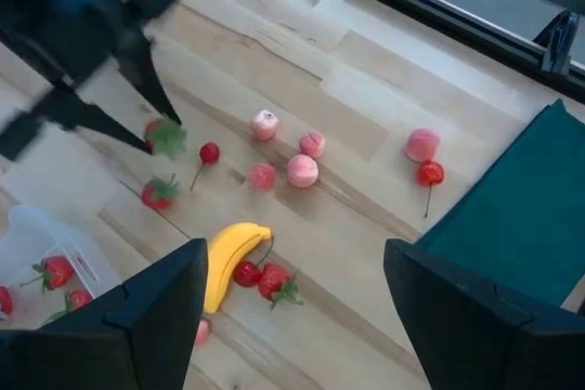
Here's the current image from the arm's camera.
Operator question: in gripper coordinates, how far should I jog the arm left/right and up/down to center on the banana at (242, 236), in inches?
Left by 1.6 inches; down by 3.9 inches.

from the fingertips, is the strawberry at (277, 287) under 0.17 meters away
No.

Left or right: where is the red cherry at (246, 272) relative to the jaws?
Left.

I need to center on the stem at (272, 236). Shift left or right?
Left.

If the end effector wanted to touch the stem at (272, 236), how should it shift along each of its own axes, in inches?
Left by 0.5 inches; down by 4.4 inches; forward by 8.9 inches.

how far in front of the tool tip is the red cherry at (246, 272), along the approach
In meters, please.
About 0.190 meters.

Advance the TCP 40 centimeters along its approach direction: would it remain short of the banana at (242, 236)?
No.

